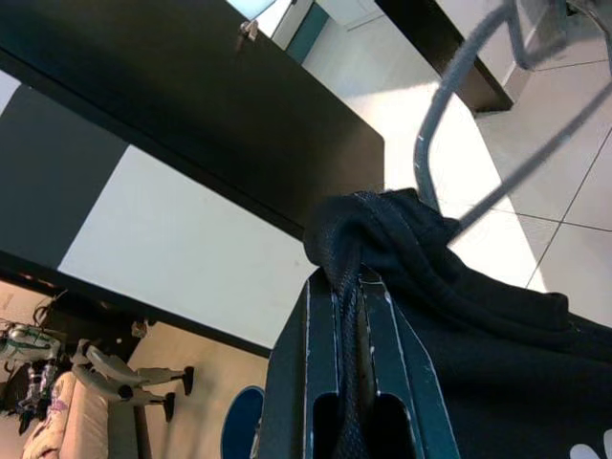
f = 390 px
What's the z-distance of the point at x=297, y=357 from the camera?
7.2 cm
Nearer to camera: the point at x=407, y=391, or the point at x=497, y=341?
the point at x=407, y=391
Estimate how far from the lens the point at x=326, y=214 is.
9.3 cm
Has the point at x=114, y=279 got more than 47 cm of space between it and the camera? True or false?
true
